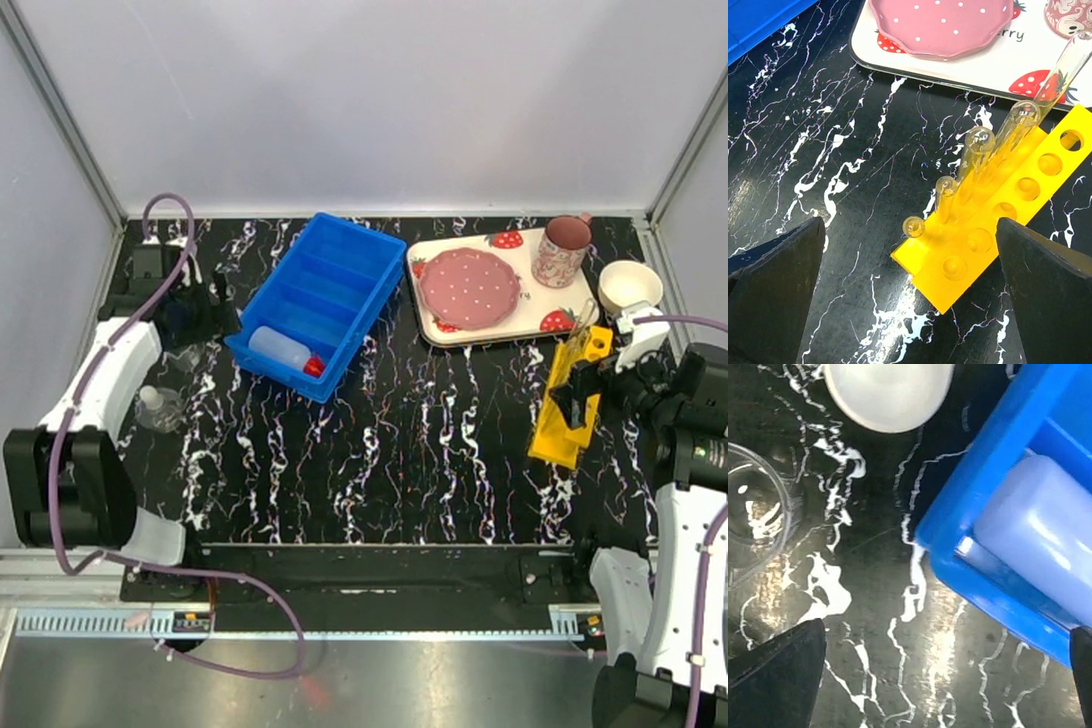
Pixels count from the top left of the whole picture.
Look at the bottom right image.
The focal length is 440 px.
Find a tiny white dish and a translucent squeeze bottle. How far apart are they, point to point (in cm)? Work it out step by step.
Tiny white dish: at (889, 365), depth: about 23.2 cm
Translucent squeeze bottle: at (1077, 556), depth: about 23.0 cm
Offset across the image: about 14.3 cm
Depth offset = 23.2 - 23.0 = 0.2 cm
Distance = sqrt(offset across the image^2 + depth offset^2) = sqrt(14.3^2 + 0.2^2) = 14.3 cm
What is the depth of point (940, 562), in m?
0.187
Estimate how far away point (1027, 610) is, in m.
0.203
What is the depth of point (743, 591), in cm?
25.5
